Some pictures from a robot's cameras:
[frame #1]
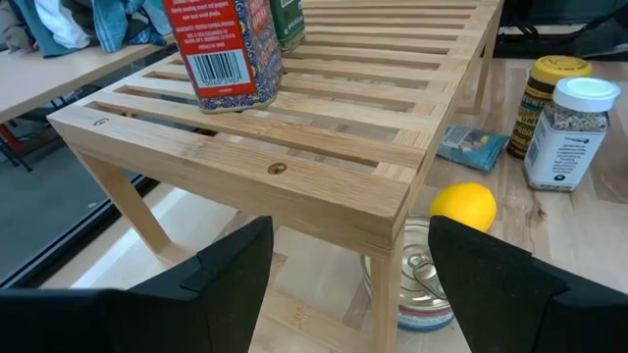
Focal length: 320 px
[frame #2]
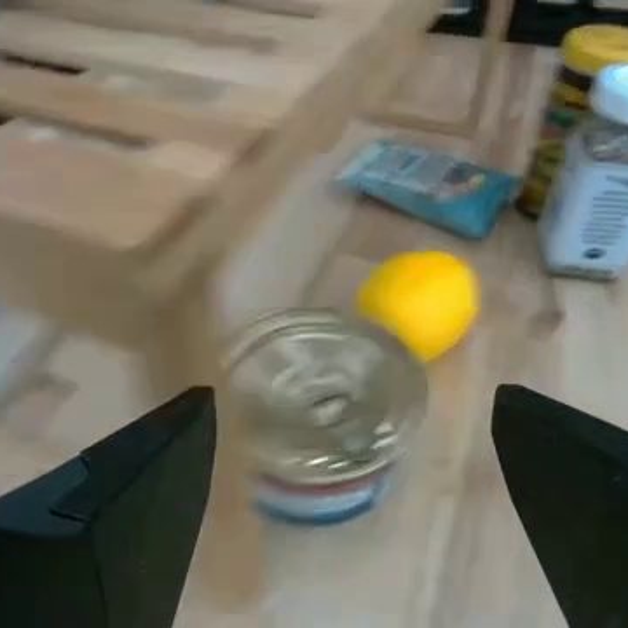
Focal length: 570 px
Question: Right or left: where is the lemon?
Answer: right

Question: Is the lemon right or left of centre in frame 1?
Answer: right

